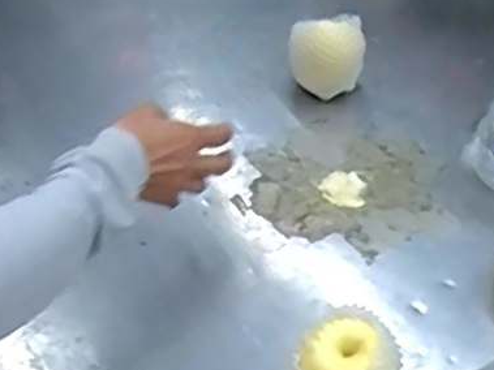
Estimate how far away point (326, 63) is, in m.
0.985
